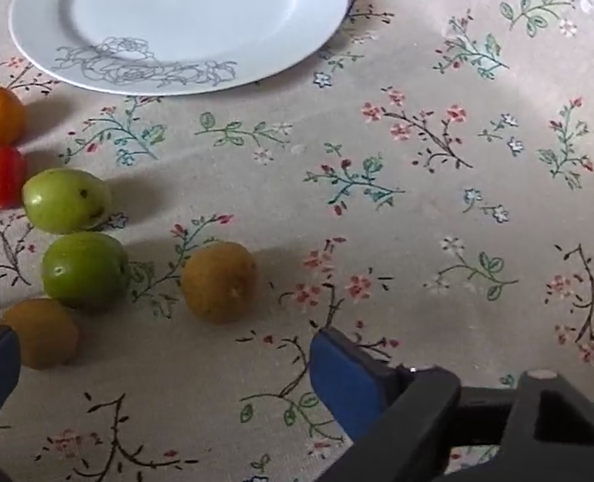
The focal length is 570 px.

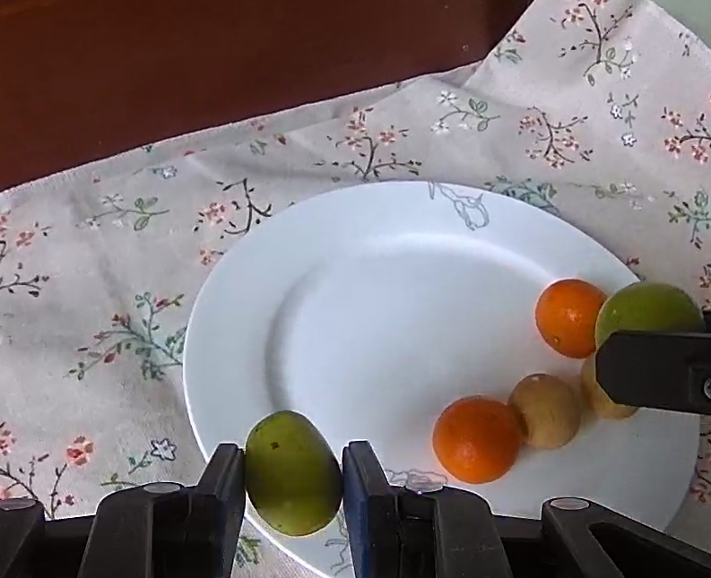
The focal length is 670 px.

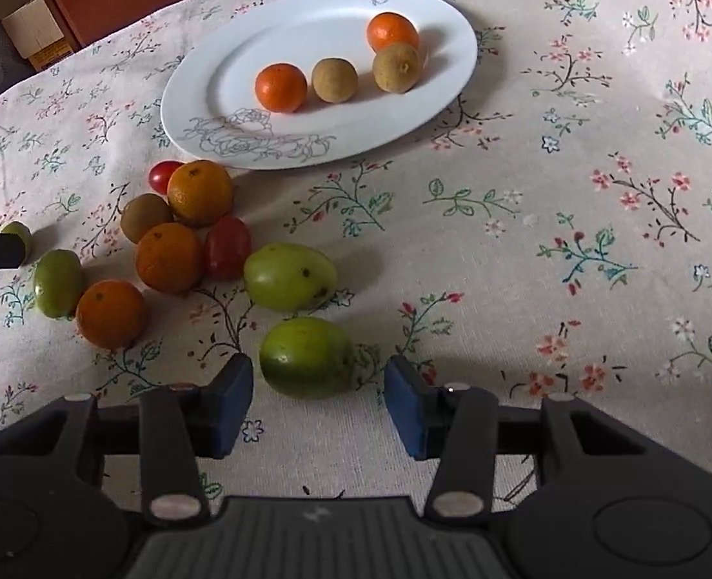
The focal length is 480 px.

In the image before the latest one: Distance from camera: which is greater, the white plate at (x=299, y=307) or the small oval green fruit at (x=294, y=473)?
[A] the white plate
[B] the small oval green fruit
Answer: A
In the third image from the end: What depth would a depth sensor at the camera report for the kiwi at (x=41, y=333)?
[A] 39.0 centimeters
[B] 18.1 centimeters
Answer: B
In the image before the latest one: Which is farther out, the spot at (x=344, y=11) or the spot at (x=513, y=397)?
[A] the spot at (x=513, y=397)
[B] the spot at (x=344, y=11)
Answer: B
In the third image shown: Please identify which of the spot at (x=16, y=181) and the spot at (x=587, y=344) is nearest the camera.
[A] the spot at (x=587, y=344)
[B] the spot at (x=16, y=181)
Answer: A
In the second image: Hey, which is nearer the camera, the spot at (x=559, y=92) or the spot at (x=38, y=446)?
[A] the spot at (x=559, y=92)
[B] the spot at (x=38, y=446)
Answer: B
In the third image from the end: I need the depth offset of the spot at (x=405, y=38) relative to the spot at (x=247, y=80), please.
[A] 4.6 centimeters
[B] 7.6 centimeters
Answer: A
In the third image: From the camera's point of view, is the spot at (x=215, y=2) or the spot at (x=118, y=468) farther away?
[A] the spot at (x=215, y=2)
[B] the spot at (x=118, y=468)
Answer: A
